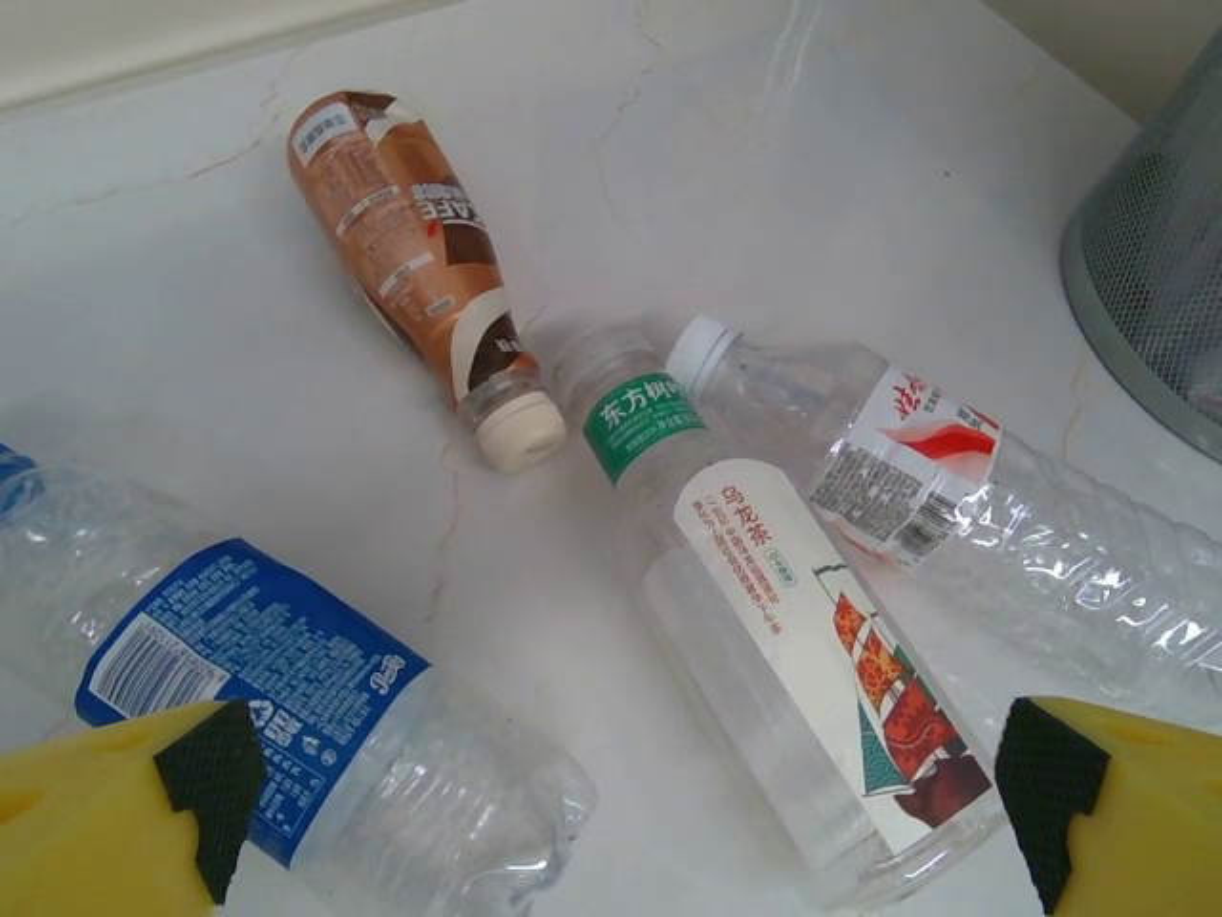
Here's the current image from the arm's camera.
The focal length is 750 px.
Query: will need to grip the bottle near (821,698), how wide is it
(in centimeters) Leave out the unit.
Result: 6
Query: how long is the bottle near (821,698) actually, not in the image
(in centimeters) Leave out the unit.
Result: 20
